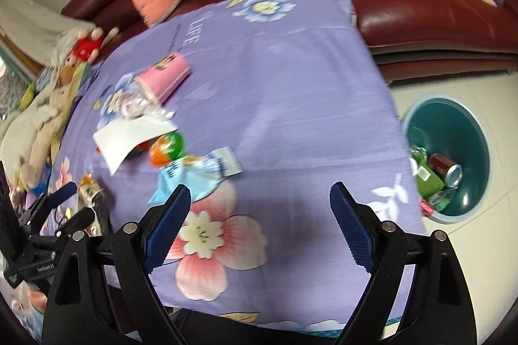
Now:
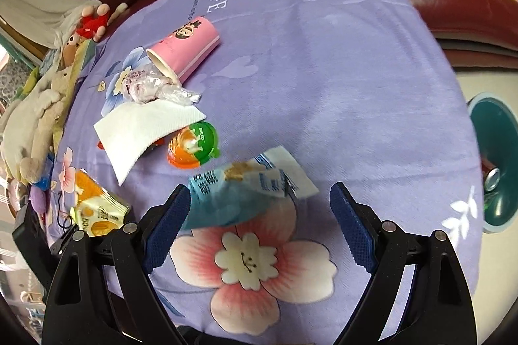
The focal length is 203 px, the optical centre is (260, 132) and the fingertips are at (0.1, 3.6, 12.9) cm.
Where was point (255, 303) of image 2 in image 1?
[208, 270]
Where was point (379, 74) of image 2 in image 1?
[306, 89]
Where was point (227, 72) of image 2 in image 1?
[194, 95]
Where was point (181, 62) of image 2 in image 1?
[160, 88]
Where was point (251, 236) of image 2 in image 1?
[205, 213]
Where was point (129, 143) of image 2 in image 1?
[119, 149]
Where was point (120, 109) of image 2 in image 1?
[113, 124]
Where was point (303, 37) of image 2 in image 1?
[251, 66]
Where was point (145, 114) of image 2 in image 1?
[133, 127]
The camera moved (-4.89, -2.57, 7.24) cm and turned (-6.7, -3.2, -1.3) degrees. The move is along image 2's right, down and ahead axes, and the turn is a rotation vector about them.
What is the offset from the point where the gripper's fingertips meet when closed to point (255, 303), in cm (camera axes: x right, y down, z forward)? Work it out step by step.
Match in image 1: (208, 270)
Lens distortion: too large to triangulate
Depth ≈ 14.5 cm
Right of the camera ≈ -0.5 cm
Down from the camera ≈ 16.6 cm
Offset = (right, down, depth) − fingertips = (-0.5, 16.6, 14.5) − (0.1, 3.6, 12.9) = (-0.6, 13.0, 1.6) cm
Is that point where the fingertips would close? no
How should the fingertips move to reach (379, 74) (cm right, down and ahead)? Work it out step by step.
Match in image 1: (306, 89)
Lens distortion: too large to triangulate
Depth ≈ 18.6 cm
Right of the camera ≈ 12.8 cm
Down from the camera ≈ -6.3 cm
Offset = (right, down, depth) − fingertips = (12.8, -6.3, 18.6) − (0.1, 3.6, 12.9) = (12.7, -9.9, 5.7) cm
Is that point where the fingertips would close? no
